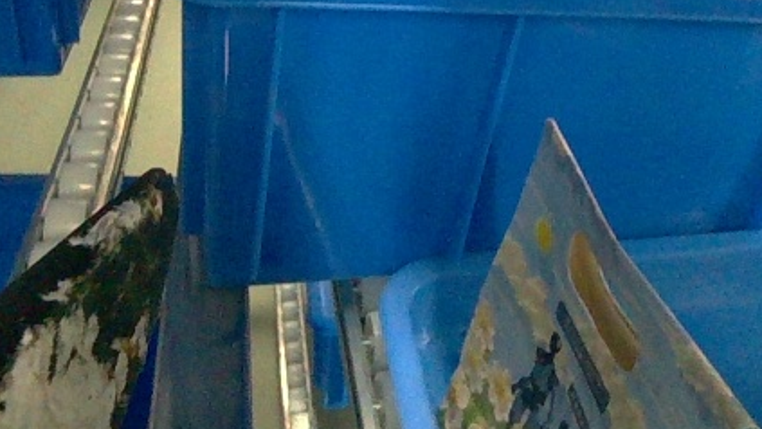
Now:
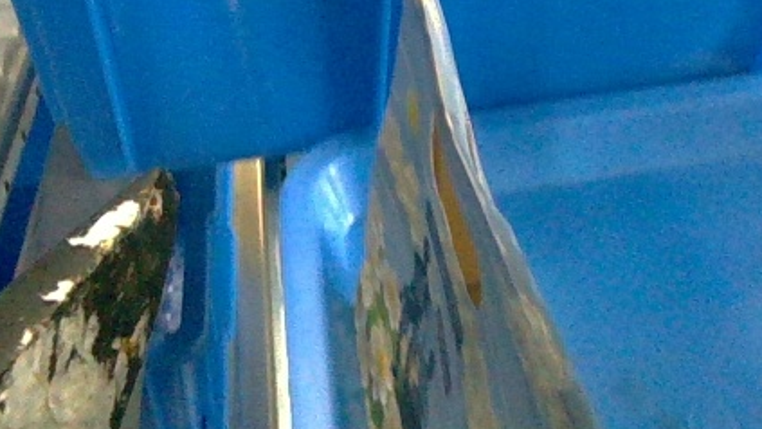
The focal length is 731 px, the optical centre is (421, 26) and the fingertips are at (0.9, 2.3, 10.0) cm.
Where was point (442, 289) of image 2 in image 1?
[577, 368]
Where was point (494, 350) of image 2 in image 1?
[655, 394]
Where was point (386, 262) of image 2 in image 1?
[494, 361]
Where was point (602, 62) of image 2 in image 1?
[634, 214]
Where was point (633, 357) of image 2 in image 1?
out of view
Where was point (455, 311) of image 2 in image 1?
[597, 381]
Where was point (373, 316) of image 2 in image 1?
[471, 414]
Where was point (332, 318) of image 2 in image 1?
[434, 417]
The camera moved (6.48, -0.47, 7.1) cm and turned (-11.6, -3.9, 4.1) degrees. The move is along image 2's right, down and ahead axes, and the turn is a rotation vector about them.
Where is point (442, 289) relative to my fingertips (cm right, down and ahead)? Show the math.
In image 1: (577, 368)
Lens distortion: small
Without the rotation = (577, 368) rotated by (11.6, 3.9, -4.1) degrees = (635, 193)
Shift in x = 635 - 442 = 193 px
Pixels from centre = 635 - 421 = 214 px
Depth = (focal length * move right - pixels from centre * move ahead) / shift = (731 * 6.48 - 214 * 7.1) / 193 = (4736.88 - 1519.4) / 193 = 3217.48 / 193 = 16.7 cm
Right of the camera = (x - centre x) * depth / focal length = (442 - 421) * 16.7 / 731 = 0.5 cm
Down from the camera = (y - centre y) * depth / focal length = (289 - 26) * 16.7 / 731 = 6.0 cm
Offset = (right, down, depth) - fingertips = (0.5, 6.0, 16.7) - (0.9, 2.3, 10.0) = (-0.4, 3.7, 6.7) cm
Between the fingers? no
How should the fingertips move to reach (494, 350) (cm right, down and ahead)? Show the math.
In image 1: (655, 394)
Lens distortion: small
Without the rotation = (655, 394) rotated by (11.6, 3.9, -4.1) degrees = (711, 212)
Shift in x = 711 - 494 = 217 px
Pixels from centre = 711 - 421 = 290 px
Depth = (focal length * move right - pixels from centre * move ahead) / shift = (731 * 6.48 - 290 * 7.1) / 217 = (4736.88 - 2059) / 217 = 2677.88 / 217 = 12.3 cm
Right of the camera = (x - centre x) * depth / focal length = (494 - 421) * 12.3 / 731 = 1.2 cm
Down from the camera = (y - centre y) * depth / focal length = (350 - 26) * 12.3 / 731 = 5.5 cm
Offset = (right, down, depth) - fingertips = (1.2, 5.5, 12.3) - (0.9, 2.3, 10.0) = (0.3, 3.2, 2.3) cm
Between the fingers? no
